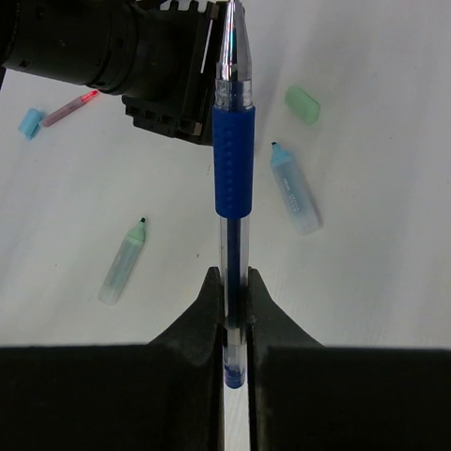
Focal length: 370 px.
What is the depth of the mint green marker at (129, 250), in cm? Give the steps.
Physical size ≈ 10.4 cm
Edges: (105, 302), (145, 218)
Size in the image = sqrt((145 - 105)^2 + (302 - 218)^2) = 93 px
Depth = focal length * physical size / size in the image = 370 * 10.4 / 93 = 41.4 cm
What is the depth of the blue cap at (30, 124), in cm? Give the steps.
Physical size ≈ 4.2 cm
Edges: (24, 135), (39, 111)
Size in the image = sqrt((39 - 24)^2 + (135 - 111)^2) = 28 px
Depth = focal length * physical size / size in the image = 370 * 4.2 / 28 = 55.5 cm
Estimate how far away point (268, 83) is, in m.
0.410
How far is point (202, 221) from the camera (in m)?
0.394
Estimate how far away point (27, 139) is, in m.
0.549
